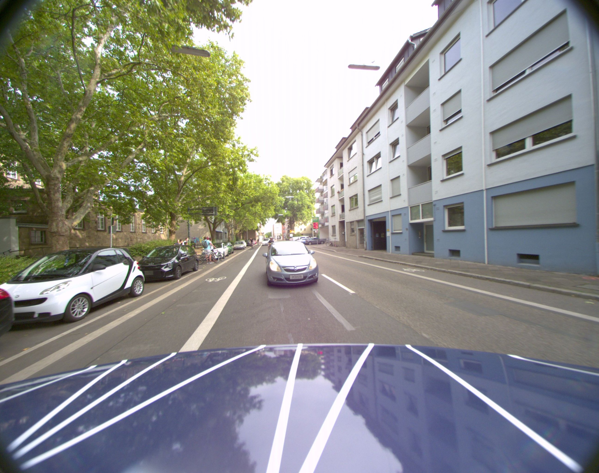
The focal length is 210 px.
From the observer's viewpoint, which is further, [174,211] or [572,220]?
[174,211]

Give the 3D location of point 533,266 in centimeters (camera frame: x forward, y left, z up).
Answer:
(780, -863, -101)

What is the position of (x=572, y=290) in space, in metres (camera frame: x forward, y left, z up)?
(5.62, -7.27, -1.38)

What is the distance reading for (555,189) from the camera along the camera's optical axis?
712 centimetres

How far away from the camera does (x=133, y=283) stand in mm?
6317

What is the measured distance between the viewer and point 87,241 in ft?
90.4

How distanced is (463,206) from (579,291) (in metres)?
5.83

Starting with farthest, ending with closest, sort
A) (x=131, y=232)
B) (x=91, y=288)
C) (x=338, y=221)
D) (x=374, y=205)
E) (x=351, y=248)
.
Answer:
(x=131, y=232) → (x=338, y=221) → (x=351, y=248) → (x=374, y=205) → (x=91, y=288)

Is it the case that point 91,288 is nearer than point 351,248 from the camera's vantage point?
Yes

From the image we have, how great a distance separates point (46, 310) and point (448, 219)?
1511 centimetres

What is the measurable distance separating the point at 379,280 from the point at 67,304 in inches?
334

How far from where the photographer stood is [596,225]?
613 centimetres

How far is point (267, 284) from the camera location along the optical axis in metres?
6.66

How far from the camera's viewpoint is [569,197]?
6804mm

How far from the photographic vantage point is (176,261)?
9298mm

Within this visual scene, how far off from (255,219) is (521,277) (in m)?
55.0

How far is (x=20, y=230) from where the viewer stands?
20.0 metres

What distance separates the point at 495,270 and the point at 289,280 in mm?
8696

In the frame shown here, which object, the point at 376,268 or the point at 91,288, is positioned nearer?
the point at 91,288

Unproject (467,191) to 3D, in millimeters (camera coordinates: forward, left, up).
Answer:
(10041, -7979, 2277)

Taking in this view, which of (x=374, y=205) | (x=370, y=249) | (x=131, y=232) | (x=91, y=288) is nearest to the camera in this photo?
(x=91, y=288)

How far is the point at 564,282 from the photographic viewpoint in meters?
6.39

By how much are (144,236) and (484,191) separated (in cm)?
4950
